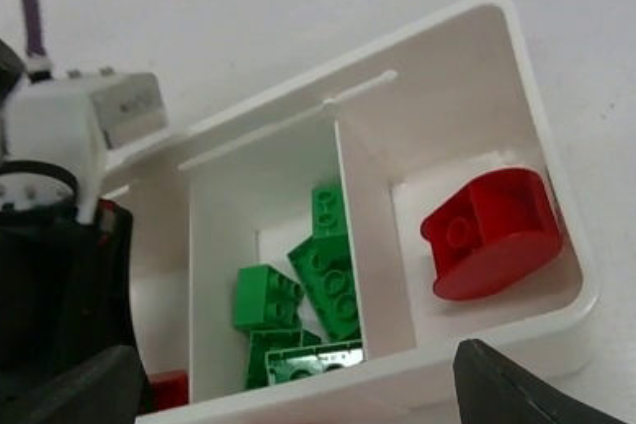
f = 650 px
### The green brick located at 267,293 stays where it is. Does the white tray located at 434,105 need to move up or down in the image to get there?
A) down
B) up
A) down

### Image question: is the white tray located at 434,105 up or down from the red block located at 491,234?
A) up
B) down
A) up

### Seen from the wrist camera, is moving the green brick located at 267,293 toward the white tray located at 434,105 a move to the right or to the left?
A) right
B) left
A) right

